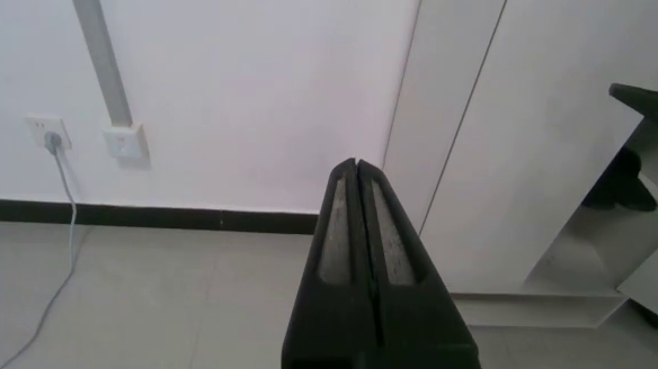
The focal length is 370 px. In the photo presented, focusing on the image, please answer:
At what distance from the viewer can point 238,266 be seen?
0.881m

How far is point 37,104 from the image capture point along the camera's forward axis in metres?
0.726

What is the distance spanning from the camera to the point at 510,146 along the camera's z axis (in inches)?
20.52

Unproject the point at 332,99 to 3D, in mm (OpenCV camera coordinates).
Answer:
(7, -175, 759)

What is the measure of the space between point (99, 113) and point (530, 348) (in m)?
1.070

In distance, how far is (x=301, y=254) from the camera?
0.896m

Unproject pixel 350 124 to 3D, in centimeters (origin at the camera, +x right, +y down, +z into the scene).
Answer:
(4.6, -13.0, 79.5)

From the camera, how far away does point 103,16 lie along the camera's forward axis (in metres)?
0.642

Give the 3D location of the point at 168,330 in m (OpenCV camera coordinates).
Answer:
(-0.334, 0.303, 0.752)

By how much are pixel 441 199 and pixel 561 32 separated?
0.268m

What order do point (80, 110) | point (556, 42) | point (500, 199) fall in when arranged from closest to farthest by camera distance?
1. point (556, 42)
2. point (500, 199)
3. point (80, 110)

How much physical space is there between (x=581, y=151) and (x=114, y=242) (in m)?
0.981

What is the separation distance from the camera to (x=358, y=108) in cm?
77.4

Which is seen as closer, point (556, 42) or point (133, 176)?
point (556, 42)

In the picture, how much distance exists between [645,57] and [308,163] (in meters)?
0.601

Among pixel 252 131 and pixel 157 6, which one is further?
pixel 252 131

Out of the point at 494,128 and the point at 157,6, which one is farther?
the point at 157,6

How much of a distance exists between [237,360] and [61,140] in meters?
0.594

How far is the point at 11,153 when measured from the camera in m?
0.787

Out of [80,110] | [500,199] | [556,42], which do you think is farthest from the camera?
[80,110]

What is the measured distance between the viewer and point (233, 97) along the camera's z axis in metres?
0.743

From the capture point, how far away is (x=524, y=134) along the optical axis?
0.511m

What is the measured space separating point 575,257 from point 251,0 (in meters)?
0.887
